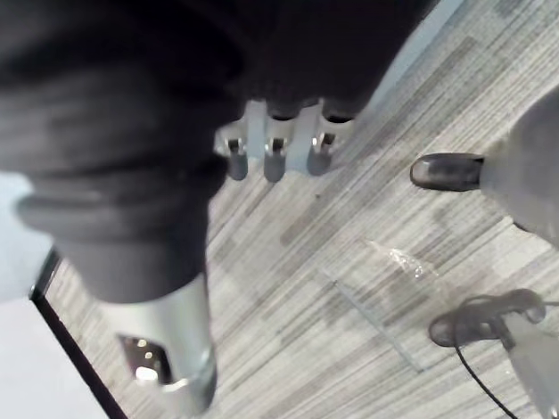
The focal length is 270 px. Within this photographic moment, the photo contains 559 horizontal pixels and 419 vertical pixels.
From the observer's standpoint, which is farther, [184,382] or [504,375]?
[504,375]

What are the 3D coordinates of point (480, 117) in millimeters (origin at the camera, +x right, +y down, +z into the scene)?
(349, -161, 480)

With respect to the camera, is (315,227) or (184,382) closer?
(184,382)

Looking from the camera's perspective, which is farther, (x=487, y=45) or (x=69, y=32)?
(x=487, y=45)

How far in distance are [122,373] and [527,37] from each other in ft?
4.695

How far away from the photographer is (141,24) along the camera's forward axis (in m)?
0.039

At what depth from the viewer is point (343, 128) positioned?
0.441 ft

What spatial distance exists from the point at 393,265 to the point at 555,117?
1.267 ft

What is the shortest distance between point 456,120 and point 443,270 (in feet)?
0.917

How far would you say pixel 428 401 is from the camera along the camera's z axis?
55.9 centimetres

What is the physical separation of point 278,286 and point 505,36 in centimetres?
65.4

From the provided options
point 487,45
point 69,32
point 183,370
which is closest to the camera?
point 69,32

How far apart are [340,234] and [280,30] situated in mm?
563

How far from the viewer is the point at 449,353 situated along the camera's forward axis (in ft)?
1.753

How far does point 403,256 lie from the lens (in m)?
0.551

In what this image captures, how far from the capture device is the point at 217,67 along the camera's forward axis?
0.053 m

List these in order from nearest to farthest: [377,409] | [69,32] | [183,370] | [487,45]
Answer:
[69,32]
[183,370]
[487,45]
[377,409]

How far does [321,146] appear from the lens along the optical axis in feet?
0.471

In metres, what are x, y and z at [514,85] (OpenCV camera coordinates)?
(0.392, -0.207, 0.458)

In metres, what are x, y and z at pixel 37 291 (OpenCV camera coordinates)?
(-1.014, 0.346, 1.078)

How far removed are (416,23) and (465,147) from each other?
0.523 m

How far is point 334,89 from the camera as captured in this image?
8.1 cm

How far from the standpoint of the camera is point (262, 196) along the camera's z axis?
666mm
